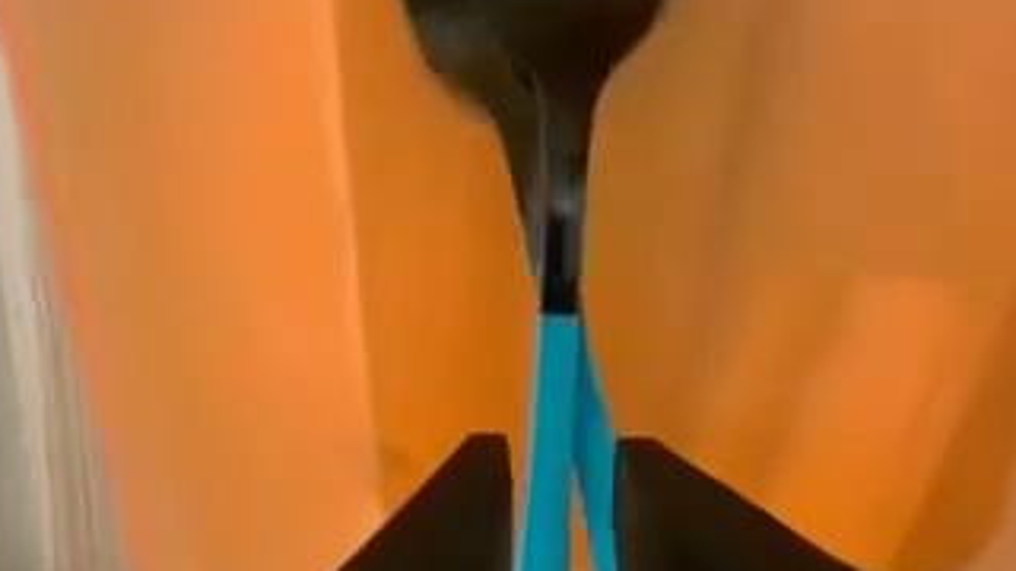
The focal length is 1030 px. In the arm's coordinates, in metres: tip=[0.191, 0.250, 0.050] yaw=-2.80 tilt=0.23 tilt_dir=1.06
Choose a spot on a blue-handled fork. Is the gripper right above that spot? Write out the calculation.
Blue-handled fork: at (547, 195)
Going straight down, the gripper lands at: (579, 385)
Gap right in the picture ≈ -0.006 m
Gap up in the picture ≈ 0.015 m
Picture right, in the arm's axes = (cos(yaw), sin(yaw)) = (cos(-2.80), sin(-2.80)) = (-0.942, -0.335)
Picture up, in the arm's axes = (-sin(yaw), cos(yaw)) = (0.335, -0.942)
Move = gap right × picture right + gap up × picture up = -0.006 × (-0.942, -0.335) + 0.015 × (0.335, -0.942) = (0.011, -0.012) m
Target = tip + move = (0.191, 0.250) + (0.011, -0.012) = (0.202, 0.238) m
Distance to move = √(0.011² + (-0.012)²) = 0.016 m
Lined up (within 0.02 m)? 0.016 < 0.02, so yes
